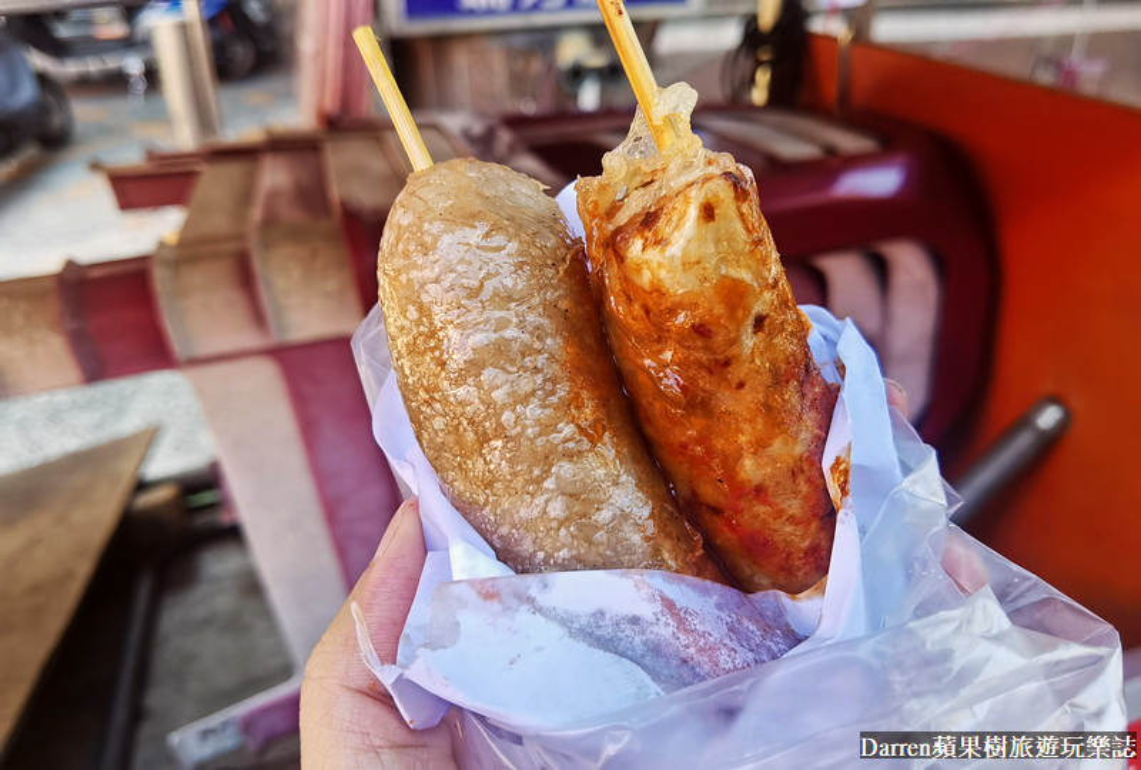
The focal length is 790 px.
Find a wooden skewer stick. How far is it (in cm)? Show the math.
Pixel: (392, 99)
Endpoints: (358, 27), (424, 168)
Apparent span = √((424 - 358)² + (168 - 27)²) = 156 px
Real span ≈ 4.2 cm
Depth = focal length × real span / apparent span = 790 × 4.2 / 156 = 21.3 cm
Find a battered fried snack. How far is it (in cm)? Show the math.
Pixel: (715, 352)
Endpoints: (638, 126), (796, 592)
Apparent span = √((796 - 638)² + (592 - 126)²) = 492 px
Real span ≈ 13.0 cm
Depth = focal length × real span / apparent span = 790 × 13.0 / 492 = 20.9 cm
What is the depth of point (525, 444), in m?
0.208
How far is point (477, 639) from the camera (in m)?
0.201
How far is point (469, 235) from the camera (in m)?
0.205
